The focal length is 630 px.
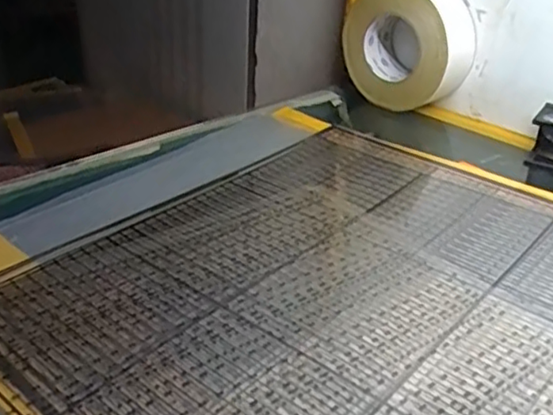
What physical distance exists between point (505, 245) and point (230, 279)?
0.719ft

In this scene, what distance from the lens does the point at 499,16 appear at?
0.679 meters

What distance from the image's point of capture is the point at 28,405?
334mm

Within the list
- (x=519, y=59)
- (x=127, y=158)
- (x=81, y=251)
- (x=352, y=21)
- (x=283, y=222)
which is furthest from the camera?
(x=352, y=21)

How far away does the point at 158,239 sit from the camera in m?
0.480

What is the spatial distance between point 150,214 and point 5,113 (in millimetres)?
894

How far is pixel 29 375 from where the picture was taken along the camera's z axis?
35.2cm

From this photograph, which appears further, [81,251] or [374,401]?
[81,251]

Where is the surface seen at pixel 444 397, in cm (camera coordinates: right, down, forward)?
(9.2, 10.5, 35.0)

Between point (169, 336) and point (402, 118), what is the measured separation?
51.6 cm

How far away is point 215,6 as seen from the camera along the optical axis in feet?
4.022

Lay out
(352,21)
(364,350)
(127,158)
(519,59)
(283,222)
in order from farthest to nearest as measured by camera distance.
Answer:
(352,21) > (519,59) > (127,158) > (283,222) > (364,350)

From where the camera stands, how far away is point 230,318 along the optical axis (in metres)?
0.397

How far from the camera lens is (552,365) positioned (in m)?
0.379

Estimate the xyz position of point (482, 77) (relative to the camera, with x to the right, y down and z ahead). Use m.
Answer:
(0.231, -0.146, 0.714)

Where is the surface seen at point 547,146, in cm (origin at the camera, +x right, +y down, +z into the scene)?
(28.0, -6.3, 66.3)

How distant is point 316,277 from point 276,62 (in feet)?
2.151

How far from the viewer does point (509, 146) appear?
27.69 inches

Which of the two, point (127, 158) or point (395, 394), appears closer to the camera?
point (395, 394)

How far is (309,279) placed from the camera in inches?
17.42

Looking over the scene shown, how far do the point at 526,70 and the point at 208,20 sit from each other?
2.324 feet

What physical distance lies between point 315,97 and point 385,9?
13.5 cm
